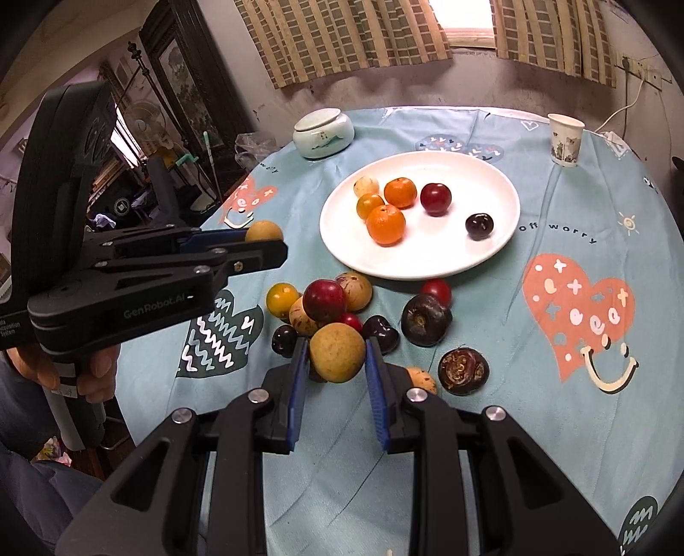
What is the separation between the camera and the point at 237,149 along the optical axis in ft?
4.184

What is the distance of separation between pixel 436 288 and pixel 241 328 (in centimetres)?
22.9

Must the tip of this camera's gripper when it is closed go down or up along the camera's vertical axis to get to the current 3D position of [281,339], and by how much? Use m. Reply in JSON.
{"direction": "down", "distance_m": 0.023}

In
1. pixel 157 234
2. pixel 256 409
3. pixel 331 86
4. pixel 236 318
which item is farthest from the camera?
pixel 331 86

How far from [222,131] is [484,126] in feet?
4.876

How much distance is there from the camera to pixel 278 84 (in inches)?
41.21

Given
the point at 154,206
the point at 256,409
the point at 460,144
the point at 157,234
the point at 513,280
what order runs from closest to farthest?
the point at 256,409 → the point at 157,234 → the point at 513,280 → the point at 460,144 → the point at 154,206

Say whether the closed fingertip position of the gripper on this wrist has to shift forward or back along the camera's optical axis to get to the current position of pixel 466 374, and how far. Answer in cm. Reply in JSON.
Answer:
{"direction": "forward", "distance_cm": 5.0}

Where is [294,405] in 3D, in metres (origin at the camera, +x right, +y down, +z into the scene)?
(-0.014, 0.040, 0.076)

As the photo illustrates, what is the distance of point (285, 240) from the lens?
382mm

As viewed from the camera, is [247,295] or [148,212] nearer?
[247,295]

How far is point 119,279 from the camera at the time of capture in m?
0.071

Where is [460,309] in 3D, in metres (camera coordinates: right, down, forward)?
(0.116, 0.029, 0.233)

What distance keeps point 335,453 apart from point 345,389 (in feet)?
0.198

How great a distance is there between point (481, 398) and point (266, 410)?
0.612ft

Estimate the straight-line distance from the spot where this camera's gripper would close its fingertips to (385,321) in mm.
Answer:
113

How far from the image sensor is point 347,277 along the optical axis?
0.863 feet

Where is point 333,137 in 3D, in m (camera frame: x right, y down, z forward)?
(-0.011, -0.291, 0.480)

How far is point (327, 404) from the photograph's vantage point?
22.0 centimetres

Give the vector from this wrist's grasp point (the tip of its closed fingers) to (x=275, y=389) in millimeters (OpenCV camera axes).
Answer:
(-22, 1, -48)

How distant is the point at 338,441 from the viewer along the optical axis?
7.67 inches

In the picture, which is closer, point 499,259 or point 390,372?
point 390,372

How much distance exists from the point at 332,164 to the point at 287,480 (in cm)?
50.6

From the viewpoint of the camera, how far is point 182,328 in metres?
0.342

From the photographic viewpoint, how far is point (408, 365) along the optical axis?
22.0 centimetres

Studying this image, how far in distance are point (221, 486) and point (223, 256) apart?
94 mm

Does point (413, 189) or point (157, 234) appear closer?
point (157, 234)
